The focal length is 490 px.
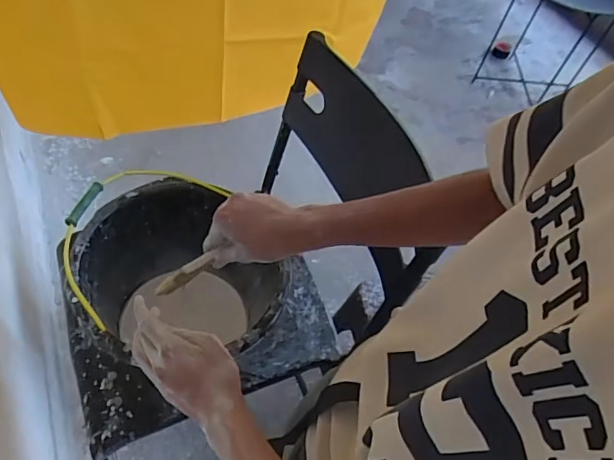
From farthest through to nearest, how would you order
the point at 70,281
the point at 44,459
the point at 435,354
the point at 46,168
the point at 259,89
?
1. the point at 46,168
2. the point at 259,89
3. the point at 44,459
4. the point at 70,281
5. the point at 435,354

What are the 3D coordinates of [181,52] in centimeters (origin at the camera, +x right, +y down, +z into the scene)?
(-32.8, -46.0, 125.5)

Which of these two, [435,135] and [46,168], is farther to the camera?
[435,135]

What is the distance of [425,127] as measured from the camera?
81.77 inches

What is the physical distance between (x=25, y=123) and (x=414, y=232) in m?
1.169

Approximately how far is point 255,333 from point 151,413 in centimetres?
24.1

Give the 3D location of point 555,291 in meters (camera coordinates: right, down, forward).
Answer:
(0.124, 0.031, 0.267)

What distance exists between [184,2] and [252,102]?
37.2 centimetres

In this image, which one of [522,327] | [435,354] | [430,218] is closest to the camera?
[522,327]

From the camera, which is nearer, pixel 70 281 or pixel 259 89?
pixel 70 281

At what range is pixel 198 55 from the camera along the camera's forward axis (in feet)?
4.186

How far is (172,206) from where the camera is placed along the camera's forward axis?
71.1 centimetres

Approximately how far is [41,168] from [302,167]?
0.902 metres

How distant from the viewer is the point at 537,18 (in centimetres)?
232.3

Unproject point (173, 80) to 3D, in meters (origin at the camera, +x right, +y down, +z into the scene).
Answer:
(-0.365, -0.406, 1.311)

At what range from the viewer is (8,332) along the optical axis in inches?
39.46

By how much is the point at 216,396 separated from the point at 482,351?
255mm

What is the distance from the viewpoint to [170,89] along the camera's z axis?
1.323 metres

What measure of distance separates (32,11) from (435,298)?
110.9cm

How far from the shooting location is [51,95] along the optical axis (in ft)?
3.942

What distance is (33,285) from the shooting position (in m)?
1.284

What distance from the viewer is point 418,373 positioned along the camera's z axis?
398 mm

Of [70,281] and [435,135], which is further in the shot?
[435,135]
